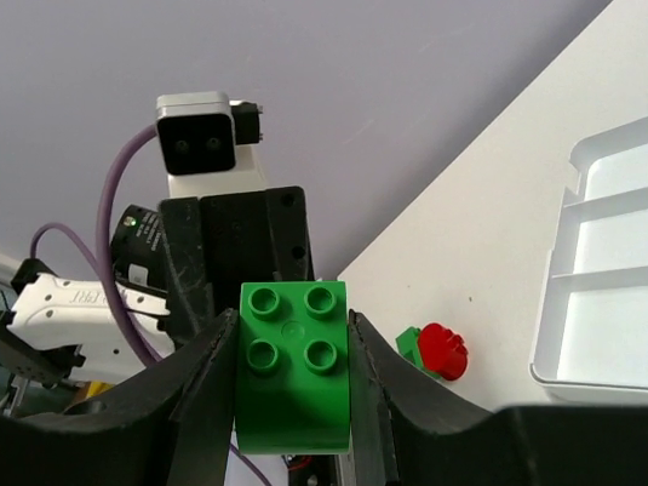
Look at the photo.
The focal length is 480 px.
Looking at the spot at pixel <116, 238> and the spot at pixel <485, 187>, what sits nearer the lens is the spot at pixel <116, 238>.
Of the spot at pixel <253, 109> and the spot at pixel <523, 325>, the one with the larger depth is the spot at pixel <523, 325>.
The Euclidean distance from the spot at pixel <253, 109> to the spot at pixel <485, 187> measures 0.457 m.
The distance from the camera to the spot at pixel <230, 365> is 0.116 m.
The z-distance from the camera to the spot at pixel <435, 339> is 0.537 m.
